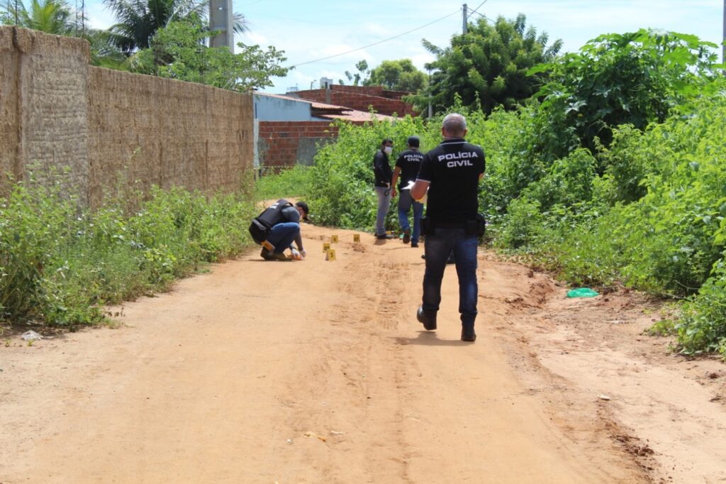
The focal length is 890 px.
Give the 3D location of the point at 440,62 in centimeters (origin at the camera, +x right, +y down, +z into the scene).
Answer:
(329, -761, 3788)

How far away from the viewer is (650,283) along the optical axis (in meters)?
9.80

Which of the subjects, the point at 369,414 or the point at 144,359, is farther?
the point at 144,359

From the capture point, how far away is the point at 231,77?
1909 cm

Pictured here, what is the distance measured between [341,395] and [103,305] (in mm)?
3348

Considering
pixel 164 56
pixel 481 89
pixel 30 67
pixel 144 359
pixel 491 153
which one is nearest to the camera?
pixel 144 359

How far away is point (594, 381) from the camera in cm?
685

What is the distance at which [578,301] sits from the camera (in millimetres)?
10758

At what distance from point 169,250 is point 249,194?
22.7 feet

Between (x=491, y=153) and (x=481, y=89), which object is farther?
(x=481, y=89)

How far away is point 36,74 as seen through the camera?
30.0 feet

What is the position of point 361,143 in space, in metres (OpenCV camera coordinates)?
(-0.02, -2.29, 20.69)

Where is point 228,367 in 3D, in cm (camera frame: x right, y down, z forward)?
(-101, 94, 669)

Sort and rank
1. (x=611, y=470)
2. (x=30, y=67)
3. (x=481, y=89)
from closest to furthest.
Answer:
(x=611, y=470) → (x=30, y=67) → (x=481, y=89)

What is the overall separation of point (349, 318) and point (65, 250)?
9.42ft

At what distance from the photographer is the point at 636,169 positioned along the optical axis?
43.4 ft

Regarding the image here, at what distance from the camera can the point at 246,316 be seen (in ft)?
29.2

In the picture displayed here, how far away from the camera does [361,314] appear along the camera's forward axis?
369 inches

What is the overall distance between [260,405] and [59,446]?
1305mm

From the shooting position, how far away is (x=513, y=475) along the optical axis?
469cm

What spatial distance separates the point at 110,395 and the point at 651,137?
9964 mm

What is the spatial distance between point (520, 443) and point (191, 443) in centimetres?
188

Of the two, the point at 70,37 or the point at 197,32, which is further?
the point at 197,32
